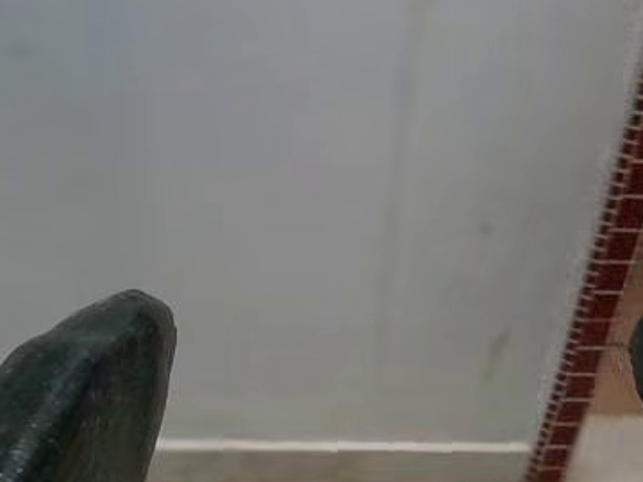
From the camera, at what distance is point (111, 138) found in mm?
912

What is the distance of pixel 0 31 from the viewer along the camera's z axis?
867mm

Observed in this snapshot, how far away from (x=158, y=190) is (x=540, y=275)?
1.792 feet

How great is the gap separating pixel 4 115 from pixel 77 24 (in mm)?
145

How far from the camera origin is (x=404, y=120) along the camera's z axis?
924 millimetres

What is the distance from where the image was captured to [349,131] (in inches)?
36.40

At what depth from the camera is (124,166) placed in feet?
3.035

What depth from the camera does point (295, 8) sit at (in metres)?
0.871

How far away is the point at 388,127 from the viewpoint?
3.042 ft

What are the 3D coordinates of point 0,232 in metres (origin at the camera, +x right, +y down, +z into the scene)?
(-0.416, -0.009, 0.947)

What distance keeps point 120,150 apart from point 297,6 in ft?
0.924

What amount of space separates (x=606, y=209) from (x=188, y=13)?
0.598m

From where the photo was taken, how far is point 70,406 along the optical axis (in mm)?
67

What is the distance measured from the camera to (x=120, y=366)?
78mm

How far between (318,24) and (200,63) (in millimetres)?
149

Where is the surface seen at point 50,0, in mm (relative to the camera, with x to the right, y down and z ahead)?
(-314, -278, 860)

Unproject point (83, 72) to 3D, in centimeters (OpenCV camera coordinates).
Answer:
(-28.6, -20.1, 88.4)

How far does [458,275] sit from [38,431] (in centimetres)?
98.6
